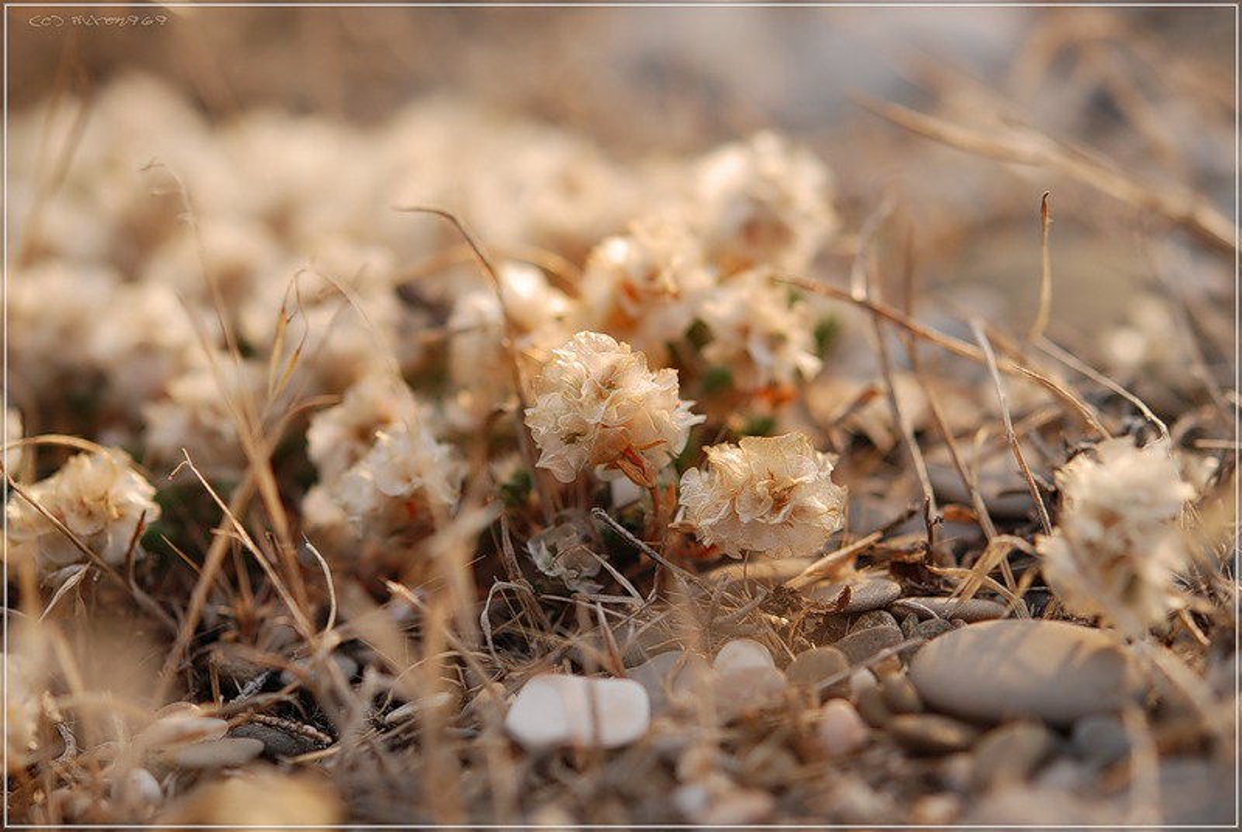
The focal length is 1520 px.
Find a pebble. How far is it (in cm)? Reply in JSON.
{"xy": [1025, 671], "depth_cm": 14.8}
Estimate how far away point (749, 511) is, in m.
0.16
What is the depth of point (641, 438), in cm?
17.0
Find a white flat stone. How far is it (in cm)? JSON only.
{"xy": [578, 713], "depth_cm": 15.1}
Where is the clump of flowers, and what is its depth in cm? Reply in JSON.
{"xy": [1118, 534], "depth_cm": 14.6}
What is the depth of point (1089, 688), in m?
0.15
